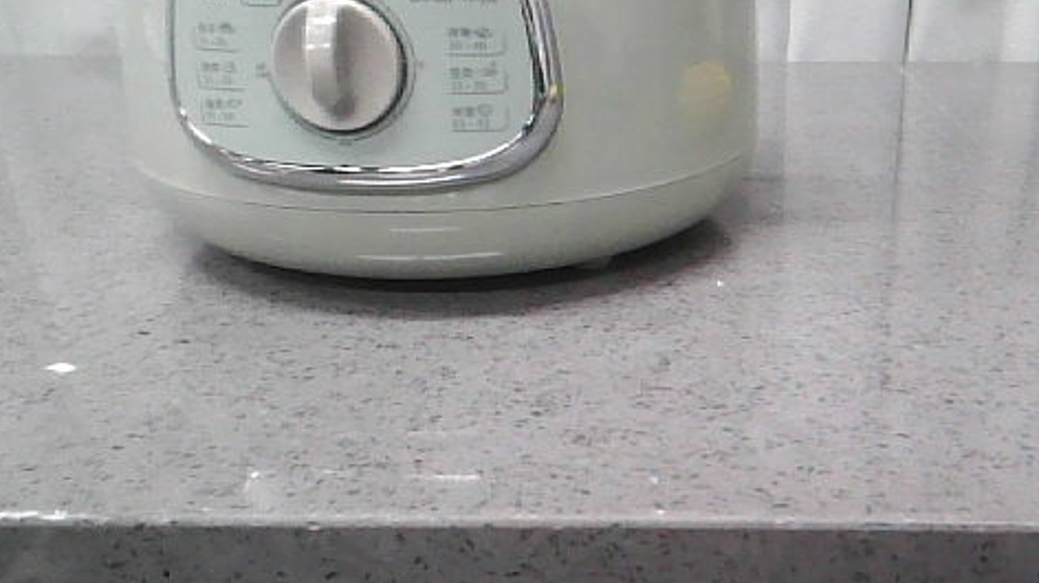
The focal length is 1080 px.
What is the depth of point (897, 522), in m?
0.252
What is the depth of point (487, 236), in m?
0.349
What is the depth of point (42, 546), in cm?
25.5
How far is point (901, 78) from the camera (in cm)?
83.5
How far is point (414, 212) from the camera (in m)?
0.341
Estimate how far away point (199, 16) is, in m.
0.328
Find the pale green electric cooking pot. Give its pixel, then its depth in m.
(351, 62), 0.316 m
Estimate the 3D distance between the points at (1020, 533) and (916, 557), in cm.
2.5
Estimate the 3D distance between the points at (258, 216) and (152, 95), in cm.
6.1
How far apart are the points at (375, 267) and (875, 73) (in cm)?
57.6
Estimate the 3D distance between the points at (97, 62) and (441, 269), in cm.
64.6
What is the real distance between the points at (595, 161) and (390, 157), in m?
0.066
